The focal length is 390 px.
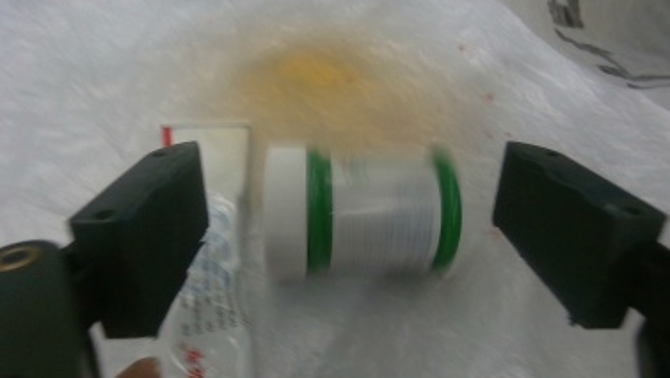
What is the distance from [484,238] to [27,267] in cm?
14.1

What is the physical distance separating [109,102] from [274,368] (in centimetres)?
12.4

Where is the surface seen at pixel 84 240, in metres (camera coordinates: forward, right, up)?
(0.067, -0.044, -0.009)

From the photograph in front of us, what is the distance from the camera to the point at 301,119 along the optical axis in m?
0.169

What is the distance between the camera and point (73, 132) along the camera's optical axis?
147 mm

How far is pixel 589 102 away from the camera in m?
0.207

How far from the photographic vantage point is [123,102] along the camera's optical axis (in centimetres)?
15.8

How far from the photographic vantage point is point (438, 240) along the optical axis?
12.0 cm

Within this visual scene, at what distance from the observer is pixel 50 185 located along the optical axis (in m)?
0.134

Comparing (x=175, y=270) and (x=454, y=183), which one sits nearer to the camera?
(x=175, y=270)

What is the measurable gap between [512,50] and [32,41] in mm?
241

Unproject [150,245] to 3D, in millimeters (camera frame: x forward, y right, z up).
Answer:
(75, -36, -11)

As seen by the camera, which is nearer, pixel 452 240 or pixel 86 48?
pixel 452 240

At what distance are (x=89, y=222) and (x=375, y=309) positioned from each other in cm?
9.1

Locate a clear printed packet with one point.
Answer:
(214,277)

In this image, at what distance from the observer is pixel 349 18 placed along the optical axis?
211 millimetres

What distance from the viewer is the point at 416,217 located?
0.385 feet

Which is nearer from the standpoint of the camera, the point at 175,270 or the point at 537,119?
the point at 175,270
